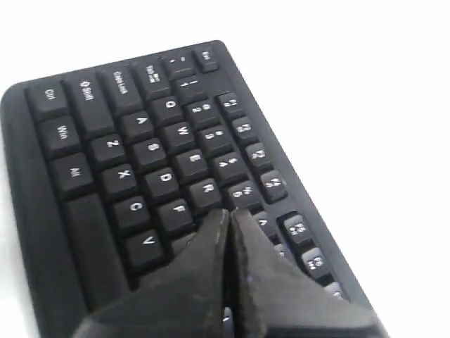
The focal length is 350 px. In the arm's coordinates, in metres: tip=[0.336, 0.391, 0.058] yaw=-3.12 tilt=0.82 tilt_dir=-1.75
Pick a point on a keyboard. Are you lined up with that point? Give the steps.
Keyboard: at (124, 151)
Where the gripper would land if it went straight down: (194, 275)
Gap right in the picture: about -0.044 m
Gap up in the picture: about 0.060 m
Picture right, in the arm's axes = (cos(yaw), sin(yaw)) = (cos(-3.12), sin(-3.12)) = (-1.000, -0.022)
Picture up, in the arm's axes = (-sin(yaw), cos(yaw)) = (0.022, -1.000)
Move = gap right * picture right + gap up * picture up = -0.044 * (-1.000, -0.022) + 0.060 * (0.022, -1.000) = (0.045, -0.059) m
Goal = tip + move = (0.336, 0.391) + (0.045, -0.059) = (0.381, 0.332) m
Distance to move = sqrt(0.045^2 + (-0.059)^2) = 0.074 m
Lined up (within 0.02 m)? 0.074 >= 0.02, so no
